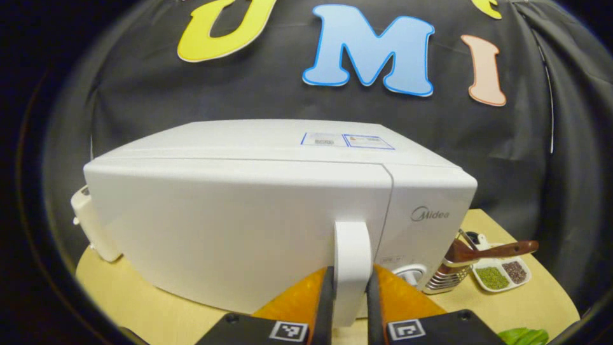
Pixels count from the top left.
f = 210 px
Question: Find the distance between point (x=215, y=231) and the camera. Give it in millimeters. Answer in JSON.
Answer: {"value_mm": 131}

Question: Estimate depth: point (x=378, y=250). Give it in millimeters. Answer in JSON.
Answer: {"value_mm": 131}

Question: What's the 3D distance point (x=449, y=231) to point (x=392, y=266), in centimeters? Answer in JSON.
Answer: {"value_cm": 6}

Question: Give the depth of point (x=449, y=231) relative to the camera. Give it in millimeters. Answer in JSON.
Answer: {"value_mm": 123}

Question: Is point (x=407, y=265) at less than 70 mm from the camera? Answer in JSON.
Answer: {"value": false}

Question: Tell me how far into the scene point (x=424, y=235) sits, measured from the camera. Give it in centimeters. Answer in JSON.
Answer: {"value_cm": 12}

